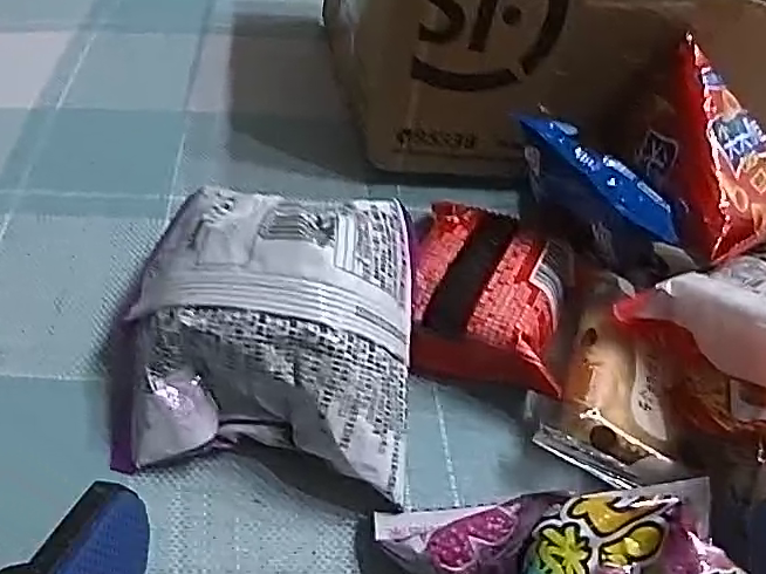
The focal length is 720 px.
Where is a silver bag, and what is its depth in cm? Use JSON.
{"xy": [280, 334], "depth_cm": 17.0}
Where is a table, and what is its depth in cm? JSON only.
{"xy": [22, 111], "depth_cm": 27.8}
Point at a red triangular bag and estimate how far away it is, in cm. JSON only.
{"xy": [737, 158], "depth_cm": 23.6}
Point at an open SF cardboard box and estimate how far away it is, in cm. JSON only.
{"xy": [561, 41], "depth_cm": 25.4}
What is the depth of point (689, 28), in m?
0.26
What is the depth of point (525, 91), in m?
0.27
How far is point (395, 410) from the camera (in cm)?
18.3
